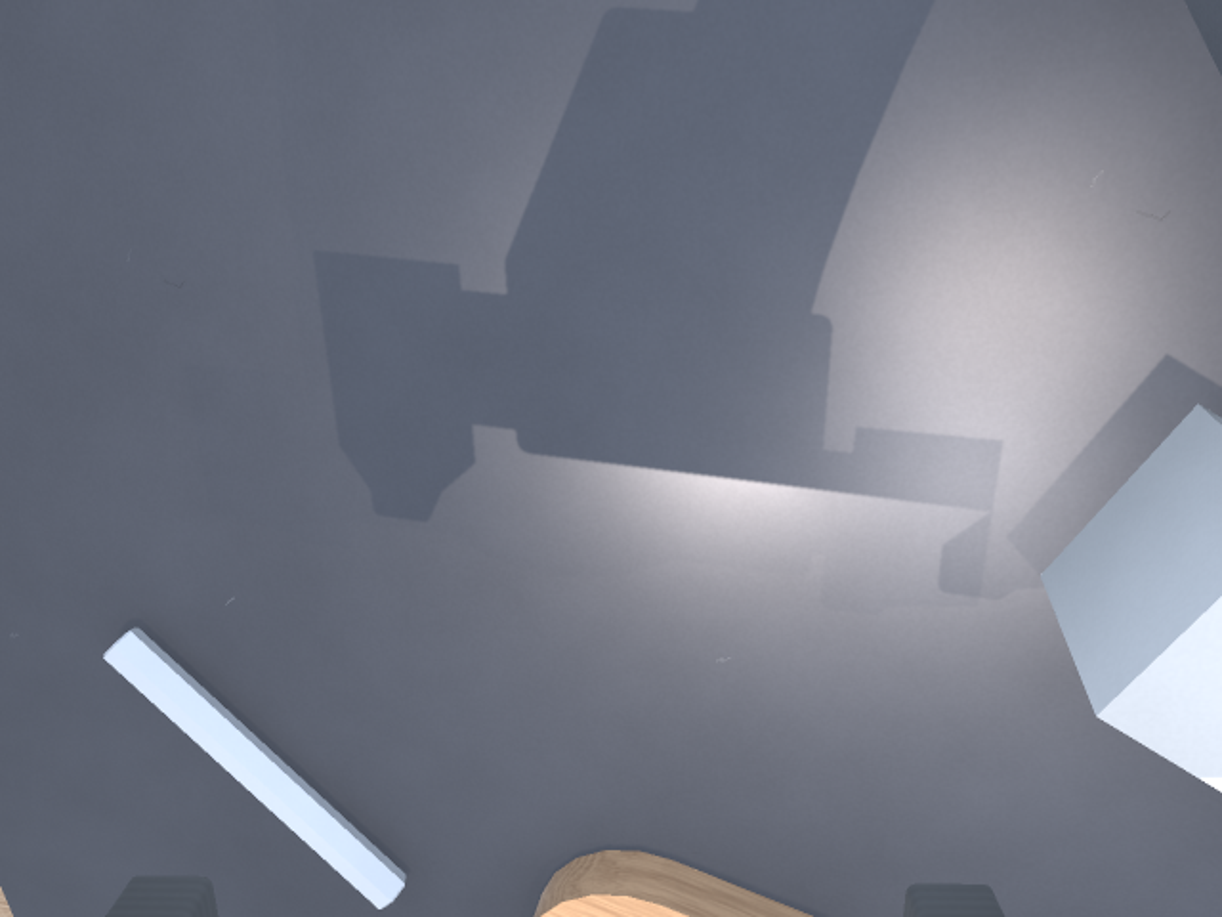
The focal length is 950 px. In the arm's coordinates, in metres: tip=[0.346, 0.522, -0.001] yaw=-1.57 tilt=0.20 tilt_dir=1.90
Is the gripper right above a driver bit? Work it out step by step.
Driver bit: pixel (256, 767)
Where the gripper would land: (655, 615)
Error right in the image ≈ -0.087 m
Error up in the image ≈ -0.046 m
Image right, in the arm's axes = (cos(yaw), sin(yaw)) = (cos(-1.57), sin(-1.57)) = (0.001, -1.000)
Image up, in the arm's axes = (-sin(yaw), cos(yaw)) = (1.000, 0.001)
Move = error right * image right + error up * image up = -0.087 * (0.001, -1.000) + (-0.046) * (1.000, 0.001) = (-0.046, 0.087) m
New position = tip + move = (0.346, 0.522) + (-0.046, 0.087) = (0.300, 0.609) m
Distance to move = sqrt((-0.046)^2 + 0.087^2) = 0.098 m
Lined up (within 0.02 m)? 0.098 >= 0.02, so no
